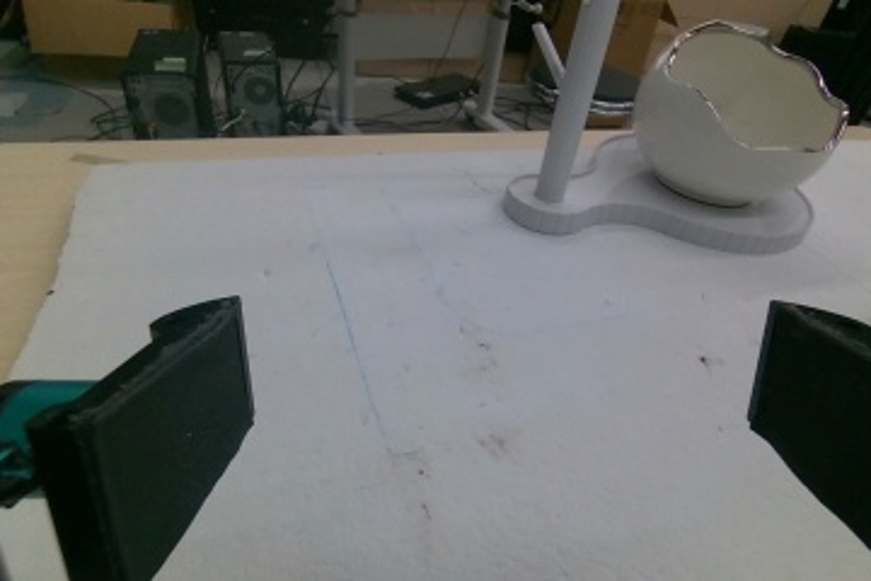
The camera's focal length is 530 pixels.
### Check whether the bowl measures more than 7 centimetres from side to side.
Yes.

